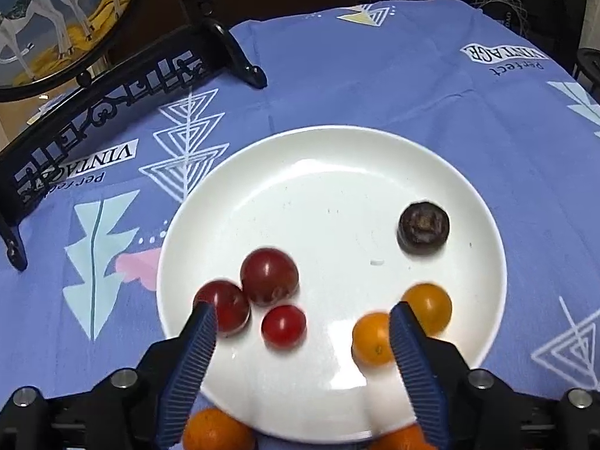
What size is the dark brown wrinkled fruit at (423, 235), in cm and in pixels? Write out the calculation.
Actual size ≈ 4.1 cm
Edge pixels: (423, 201), (423, 255)
Size in pixels = 255 − 201 = 54 px
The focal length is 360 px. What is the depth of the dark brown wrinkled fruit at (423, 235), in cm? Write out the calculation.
Distance from the camera = focal length × actual size ÷ size in pixels = 360 × 4.1 ÷ 54 = 27.3 cm
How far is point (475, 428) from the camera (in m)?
0.06
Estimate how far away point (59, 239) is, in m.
0.33
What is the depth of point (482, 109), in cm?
35.4
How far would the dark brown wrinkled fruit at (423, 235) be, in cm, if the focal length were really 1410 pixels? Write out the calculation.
Distance from the camera = focal length × actual size ÷ size in pixels = 1410 × 4.1 ÷ 54 = 107.1 cm
